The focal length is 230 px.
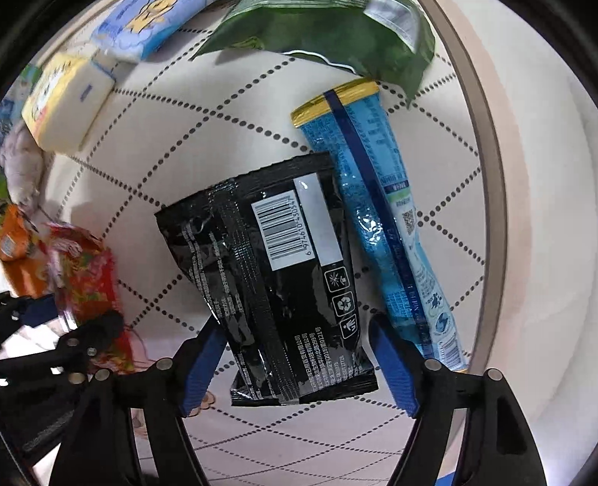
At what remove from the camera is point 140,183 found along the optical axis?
95mm

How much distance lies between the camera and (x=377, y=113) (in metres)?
0.082

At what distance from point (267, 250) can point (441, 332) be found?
0.087 meters

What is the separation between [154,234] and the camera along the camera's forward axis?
99 mm

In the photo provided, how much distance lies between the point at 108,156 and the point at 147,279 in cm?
7.4

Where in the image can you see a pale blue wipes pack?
(139,27)

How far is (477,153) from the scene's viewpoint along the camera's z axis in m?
0.091

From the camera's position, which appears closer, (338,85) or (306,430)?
(338,85)

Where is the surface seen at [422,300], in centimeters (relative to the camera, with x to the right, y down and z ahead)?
(5.3, 2.4, 8.7)

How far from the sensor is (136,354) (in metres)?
0.111

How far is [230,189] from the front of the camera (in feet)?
0.258

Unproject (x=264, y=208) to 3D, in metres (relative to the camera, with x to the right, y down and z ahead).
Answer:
(-0.012, -0.012, 0.080)

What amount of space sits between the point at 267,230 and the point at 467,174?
102mm

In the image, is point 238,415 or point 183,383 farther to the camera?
point 238,415

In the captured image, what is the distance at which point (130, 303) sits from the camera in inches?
4.12

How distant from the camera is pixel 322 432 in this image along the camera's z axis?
117 millimetres

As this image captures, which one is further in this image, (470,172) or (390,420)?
(390,420)

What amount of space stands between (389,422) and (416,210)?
0.139 m

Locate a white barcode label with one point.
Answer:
(283,229)

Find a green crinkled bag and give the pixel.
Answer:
(330, 31)
